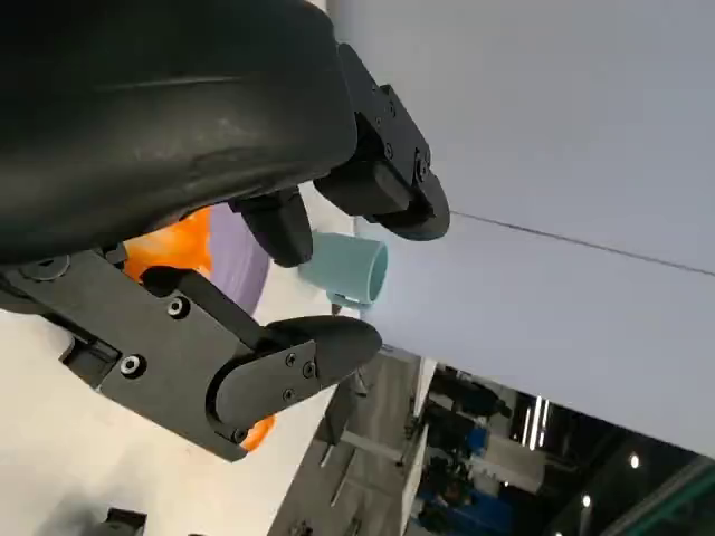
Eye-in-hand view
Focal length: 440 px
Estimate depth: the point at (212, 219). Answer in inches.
14.6 in
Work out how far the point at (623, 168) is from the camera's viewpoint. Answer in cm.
45.8 cm
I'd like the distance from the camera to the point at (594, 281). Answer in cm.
57.4 cm
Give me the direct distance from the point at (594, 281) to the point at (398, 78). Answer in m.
0.362 m
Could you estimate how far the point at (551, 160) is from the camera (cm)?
49.2 cm
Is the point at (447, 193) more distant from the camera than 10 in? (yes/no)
yes
